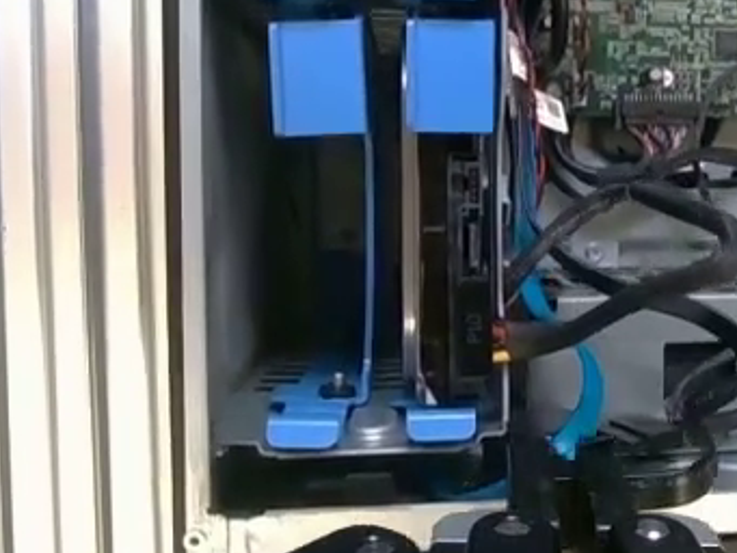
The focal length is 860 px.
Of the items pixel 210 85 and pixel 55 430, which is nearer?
pixel 210 85

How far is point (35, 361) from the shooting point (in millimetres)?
363

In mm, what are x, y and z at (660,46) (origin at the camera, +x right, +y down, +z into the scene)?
(116, -91, 323)

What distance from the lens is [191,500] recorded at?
0.20 metres

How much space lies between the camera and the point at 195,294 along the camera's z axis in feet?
0.63

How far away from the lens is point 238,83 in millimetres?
232

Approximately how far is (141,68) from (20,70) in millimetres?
46

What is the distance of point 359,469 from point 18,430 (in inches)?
8.34

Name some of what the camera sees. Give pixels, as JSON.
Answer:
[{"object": "blue disk wire", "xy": [588, 383]}]

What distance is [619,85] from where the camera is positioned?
32.5 cm

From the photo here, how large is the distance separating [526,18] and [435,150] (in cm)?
10.4

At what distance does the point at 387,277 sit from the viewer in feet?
0.79

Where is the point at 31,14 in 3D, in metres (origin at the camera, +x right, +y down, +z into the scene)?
(-0.132, -0.104, 0.351)

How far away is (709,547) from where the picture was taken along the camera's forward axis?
0.341ft

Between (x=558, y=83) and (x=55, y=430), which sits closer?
(x=558, y=83)

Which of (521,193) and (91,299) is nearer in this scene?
(521,193)

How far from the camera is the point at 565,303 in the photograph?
257mm

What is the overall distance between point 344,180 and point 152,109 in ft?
0.28
